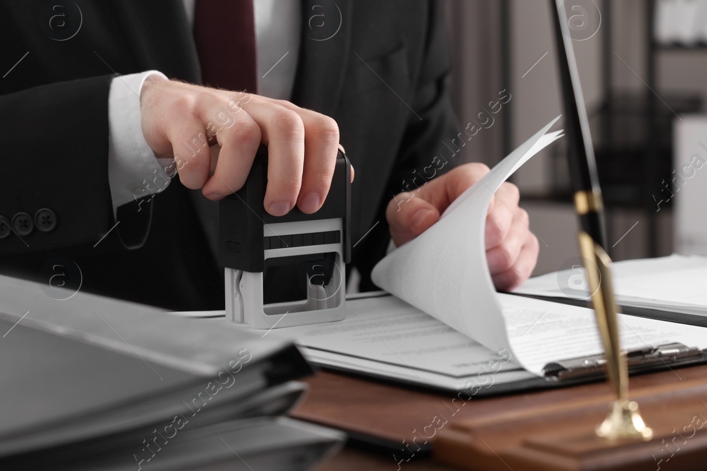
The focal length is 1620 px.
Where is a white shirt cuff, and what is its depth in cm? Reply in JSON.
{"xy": [132, 145], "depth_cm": 97.3}
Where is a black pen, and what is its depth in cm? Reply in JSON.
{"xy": [592, 223], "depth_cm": 71.8}
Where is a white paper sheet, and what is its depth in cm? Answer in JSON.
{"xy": [461, 356], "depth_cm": 83.9}
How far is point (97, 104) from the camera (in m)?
0.99
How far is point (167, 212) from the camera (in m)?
1.25
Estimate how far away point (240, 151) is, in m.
0.88
